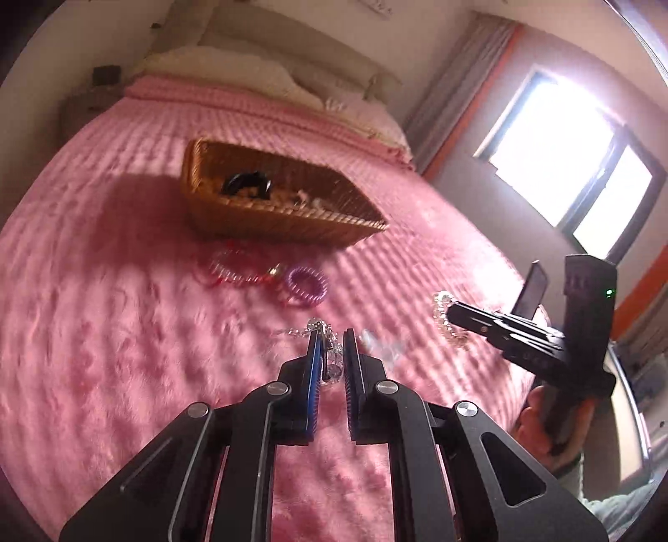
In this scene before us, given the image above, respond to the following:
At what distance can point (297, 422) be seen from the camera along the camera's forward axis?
6.7 cm

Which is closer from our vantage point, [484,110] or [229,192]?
[229,192]

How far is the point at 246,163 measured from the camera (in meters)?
0.37

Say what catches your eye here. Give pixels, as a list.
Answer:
- pink bedspread [104, 333]
- crystal bead bracelet [329, 355]

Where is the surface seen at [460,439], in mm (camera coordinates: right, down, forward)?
(36, 46, 55)

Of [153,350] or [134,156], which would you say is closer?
[153,350]

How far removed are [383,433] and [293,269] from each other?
0.23 m

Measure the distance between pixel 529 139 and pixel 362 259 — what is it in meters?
2.21

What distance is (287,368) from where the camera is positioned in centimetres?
9.0

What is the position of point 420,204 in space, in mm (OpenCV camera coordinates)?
(326, -270, 905)

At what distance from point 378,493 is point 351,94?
1761 millimetres

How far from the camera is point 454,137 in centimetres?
182.5

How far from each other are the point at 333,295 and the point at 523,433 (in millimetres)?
267

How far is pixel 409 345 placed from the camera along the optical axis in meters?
0.30

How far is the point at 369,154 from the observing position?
3.952 feet

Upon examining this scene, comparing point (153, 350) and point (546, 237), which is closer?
point (153, 350)

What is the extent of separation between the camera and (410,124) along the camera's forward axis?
2121 millimetres

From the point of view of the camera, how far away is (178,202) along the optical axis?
0.28 metres
